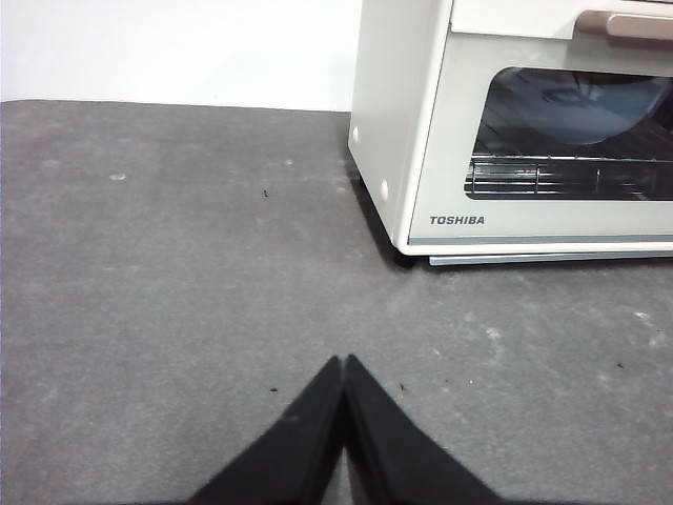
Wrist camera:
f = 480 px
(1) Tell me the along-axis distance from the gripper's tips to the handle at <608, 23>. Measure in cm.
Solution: 17.3 cm
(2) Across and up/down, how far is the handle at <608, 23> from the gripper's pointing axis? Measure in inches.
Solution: 5.4 in to the right and 3.8 in up
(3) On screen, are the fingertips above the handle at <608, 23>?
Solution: no
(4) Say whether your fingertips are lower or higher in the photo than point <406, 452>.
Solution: higher
